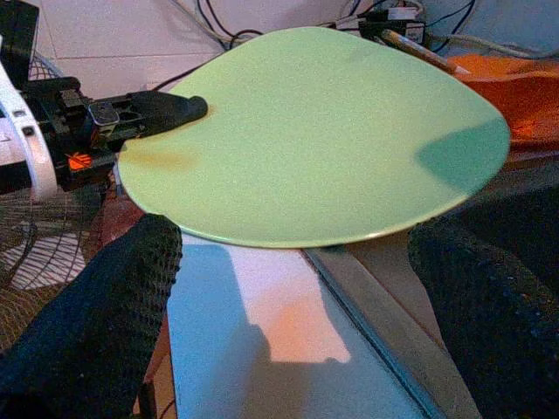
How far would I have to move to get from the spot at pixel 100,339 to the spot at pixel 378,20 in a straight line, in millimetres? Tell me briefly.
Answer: About 736 millimeters.
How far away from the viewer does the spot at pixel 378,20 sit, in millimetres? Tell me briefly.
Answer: The spot at pixel 378,20 sits about 658 millimeters away.
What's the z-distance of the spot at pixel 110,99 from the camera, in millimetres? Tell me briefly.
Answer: About 237 millimeters.
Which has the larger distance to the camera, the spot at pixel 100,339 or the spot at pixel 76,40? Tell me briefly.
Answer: The spot at pixel 76,40 is the more distant one.
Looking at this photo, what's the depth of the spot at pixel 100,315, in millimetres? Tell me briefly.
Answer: Roughly 61 millimeters.
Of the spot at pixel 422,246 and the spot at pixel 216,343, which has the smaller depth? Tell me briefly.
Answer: I'd say the spot at pixel 422,246.
